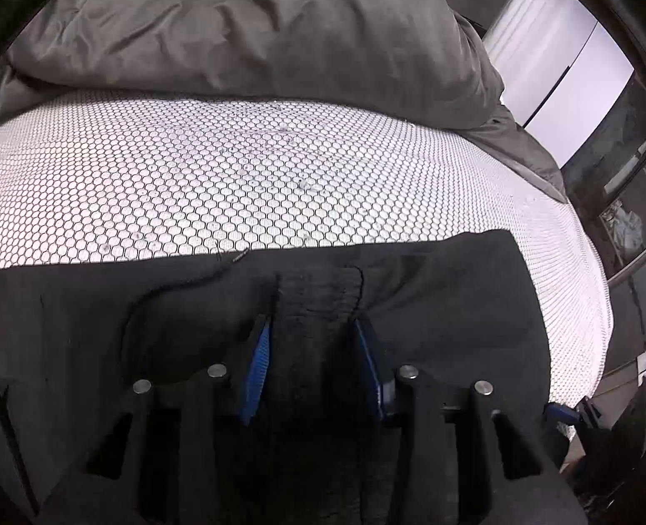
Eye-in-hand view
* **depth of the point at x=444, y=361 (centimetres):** 13.9
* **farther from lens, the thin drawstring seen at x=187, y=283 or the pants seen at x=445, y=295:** pants
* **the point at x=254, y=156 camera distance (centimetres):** 21.0
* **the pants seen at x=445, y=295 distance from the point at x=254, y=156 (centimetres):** 19.2
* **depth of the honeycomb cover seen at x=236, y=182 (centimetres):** 18.9
